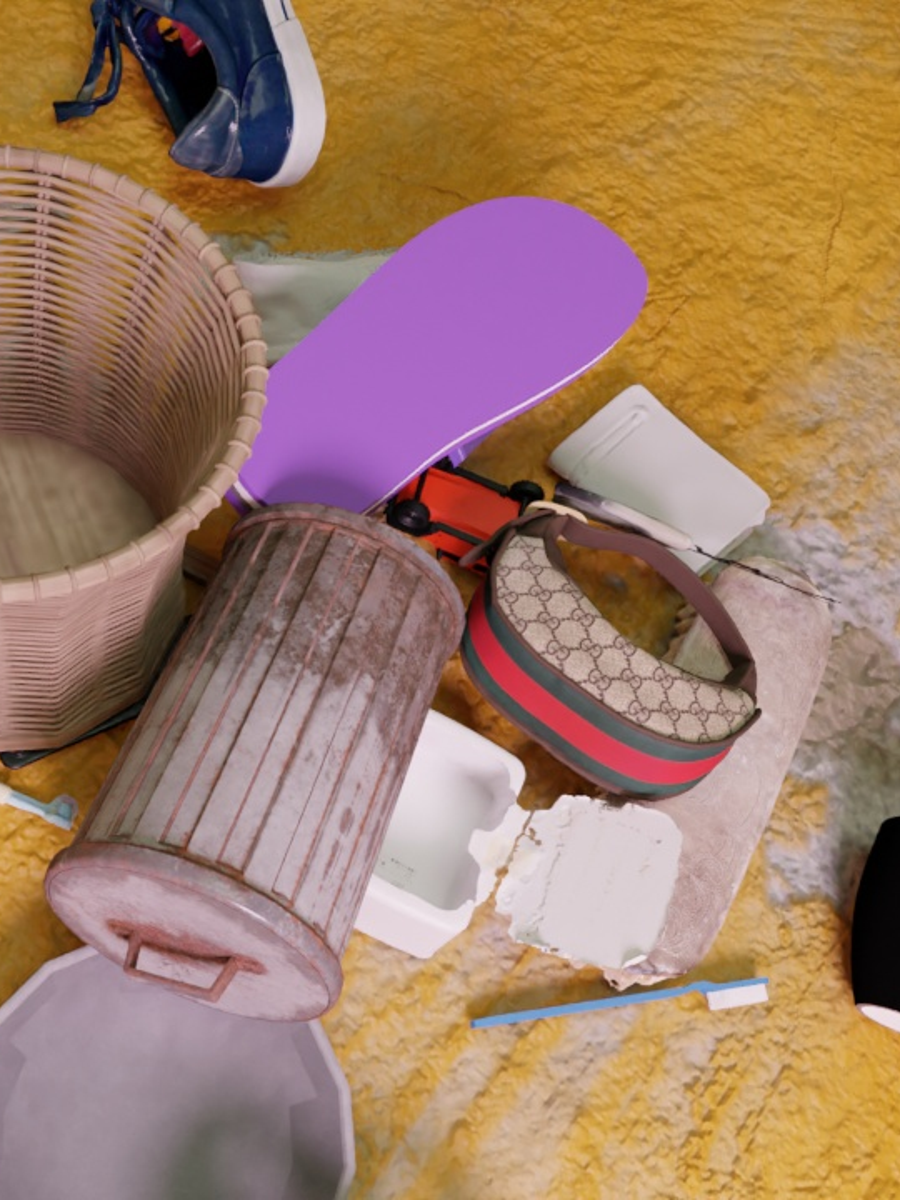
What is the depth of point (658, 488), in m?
0.89
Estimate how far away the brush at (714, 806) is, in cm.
82.5
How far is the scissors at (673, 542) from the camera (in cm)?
85.1
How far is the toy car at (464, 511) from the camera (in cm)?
85.7
